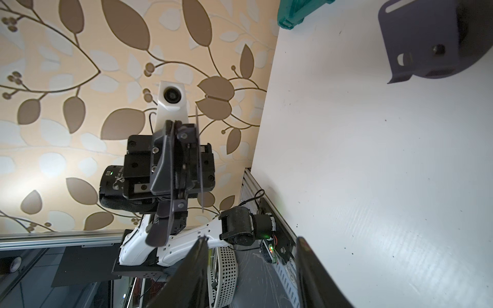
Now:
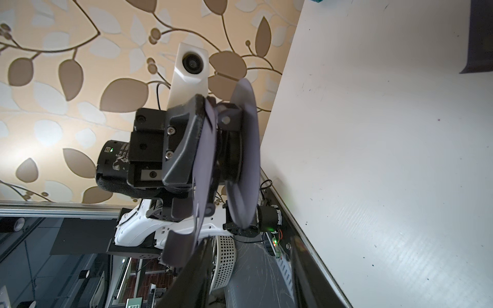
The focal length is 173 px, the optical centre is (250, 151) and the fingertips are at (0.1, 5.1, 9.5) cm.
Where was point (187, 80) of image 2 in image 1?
[169, 109]
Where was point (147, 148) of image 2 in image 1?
[138, 166]
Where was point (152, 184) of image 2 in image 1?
[144, 195]
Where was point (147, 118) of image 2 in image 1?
[137, 143]
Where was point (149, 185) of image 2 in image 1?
[141, 196]
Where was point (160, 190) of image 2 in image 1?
[155, 203]
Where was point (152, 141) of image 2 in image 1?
[141, 160]
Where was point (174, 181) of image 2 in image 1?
[159, 189]
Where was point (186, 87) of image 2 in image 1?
[167, 115]
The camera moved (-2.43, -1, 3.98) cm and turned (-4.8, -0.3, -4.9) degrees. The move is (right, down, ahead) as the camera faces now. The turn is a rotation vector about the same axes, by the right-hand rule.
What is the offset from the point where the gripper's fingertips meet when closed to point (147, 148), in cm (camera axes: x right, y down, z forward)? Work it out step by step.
Same point in image 1: (138, 166)
Lens distortion: small
Without the rotation = (138, 166) rotated by (4.8, 0.3, 4.9) degrees = (139, 142)
Parallax in x = 139 - 147 = -8 px, too small to triangulate
Estimated depth ≈ 18.1 cm
Right of the camera = (x - centre x) · depth / focal length = (147 - 250) · 18.1 / 173 = -10.8 cm
Down from the camera = (y - centre y) · depth / focal length = (148 - 151) · 18.1 / 173 = -0.3 cm
Offset = (right, down, depth) - fingertips = (-10.8, -0.3, 18.1) - (0.1, 5.1, 9.5) = (-10.9, -5.4, 8.6) cm
If I closed now, would that point be between the fingertips? no
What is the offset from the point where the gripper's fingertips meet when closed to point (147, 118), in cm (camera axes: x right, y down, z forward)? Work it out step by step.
Same point in image 1: (137, 143)
Lens distortion: small
Without the rotation = (137, 143) rotated by (4.8, 0.3, 4.9) degrees = (139, 119)
Parallax in x = 139 - 147 = -8 px, too small to triangulate
Estimated depth ≈ 18.0 cm
Right of the camera ≈ -10.8 cm
Down from the camera ≈ -3.1 cm
Offset = (right, down, depth) - fingertips = (-10.8, -3.1, 18.0) - (0.1, 5.1, 9.5) = (-10.9, -8.2, 8.5) cm
If I closed now, would that point be between the fingertips? no
